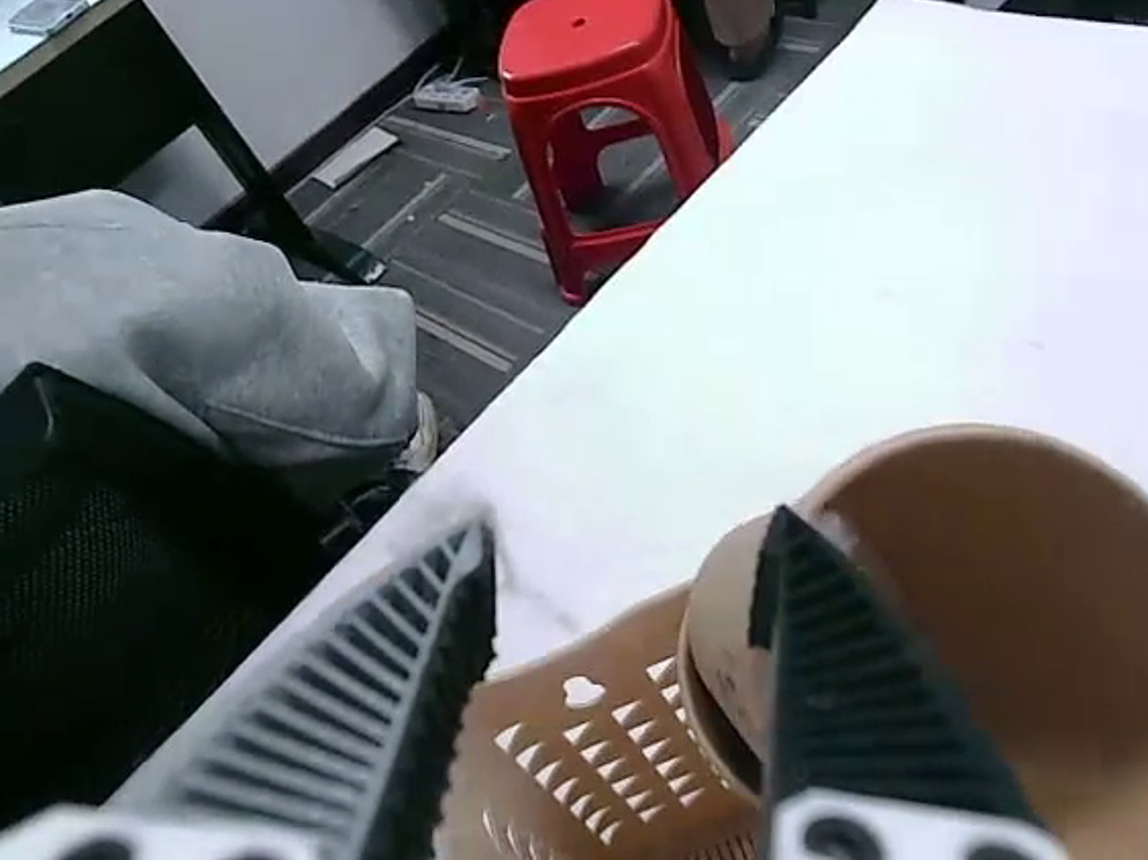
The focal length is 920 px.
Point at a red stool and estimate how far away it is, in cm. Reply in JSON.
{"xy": [598, 68], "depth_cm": 127.0}
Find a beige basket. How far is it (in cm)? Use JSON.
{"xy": [569, 779], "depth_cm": 29.0}
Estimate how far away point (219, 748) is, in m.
0.088
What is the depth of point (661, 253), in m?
0.557
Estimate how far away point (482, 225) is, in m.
1.840
